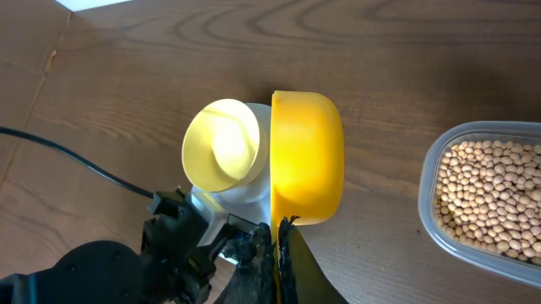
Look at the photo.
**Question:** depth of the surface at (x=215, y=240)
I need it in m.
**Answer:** Looks like 0.316 metres.

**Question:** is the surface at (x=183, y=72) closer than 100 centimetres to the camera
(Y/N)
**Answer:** Y

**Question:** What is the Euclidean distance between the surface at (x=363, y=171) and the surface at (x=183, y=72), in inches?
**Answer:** About 15.3 inches.

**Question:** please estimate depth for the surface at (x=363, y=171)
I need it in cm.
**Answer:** It's roughly 33.4 centimetres from the lens.

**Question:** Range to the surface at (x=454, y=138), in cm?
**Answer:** The surface at (x=454, y=138) sits about 24.0 centimetres away.

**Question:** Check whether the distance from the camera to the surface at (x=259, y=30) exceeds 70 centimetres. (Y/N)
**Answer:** N

